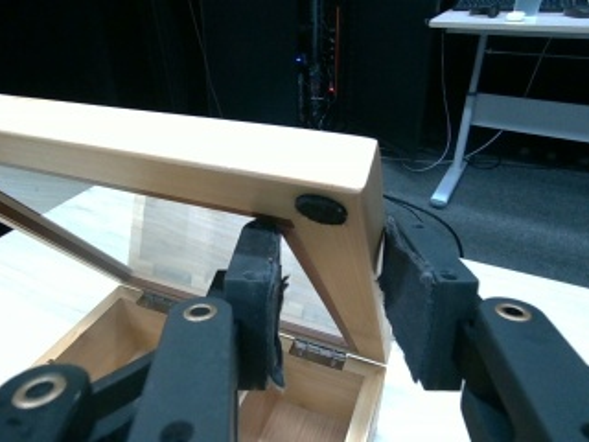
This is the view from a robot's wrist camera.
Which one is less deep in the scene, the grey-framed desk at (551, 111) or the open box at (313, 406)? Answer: The open box, it seems.
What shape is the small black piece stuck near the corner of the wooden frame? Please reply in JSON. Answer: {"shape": "oval"}
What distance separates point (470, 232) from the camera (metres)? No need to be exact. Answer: Close to 1.6 m.
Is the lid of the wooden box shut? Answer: No, the lid is raised.
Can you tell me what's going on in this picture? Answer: A black two-fingered gripper is at the raised, clear-paneled lid of a light wooden box on a pale tabletop, with a desk and dark equipment in the background.
